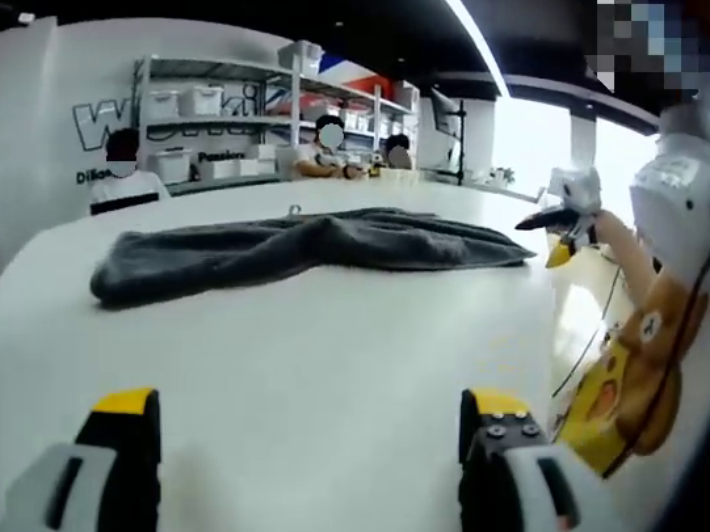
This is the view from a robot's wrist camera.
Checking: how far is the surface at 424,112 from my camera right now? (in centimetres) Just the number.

526.8

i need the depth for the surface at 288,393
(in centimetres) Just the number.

16.3

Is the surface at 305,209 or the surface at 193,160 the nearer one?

surface at 305,209

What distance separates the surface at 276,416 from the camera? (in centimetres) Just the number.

14.4

